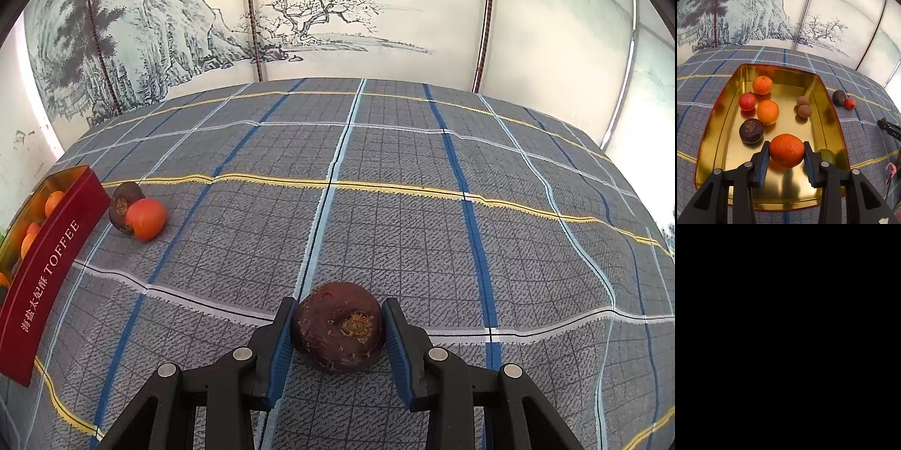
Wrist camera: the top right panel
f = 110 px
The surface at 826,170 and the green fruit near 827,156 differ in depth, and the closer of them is the surface at 826,170.
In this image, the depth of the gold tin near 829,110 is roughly 17 centimeters.
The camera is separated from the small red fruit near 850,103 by 24 centimeters.
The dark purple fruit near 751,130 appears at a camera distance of 13 centimeters.
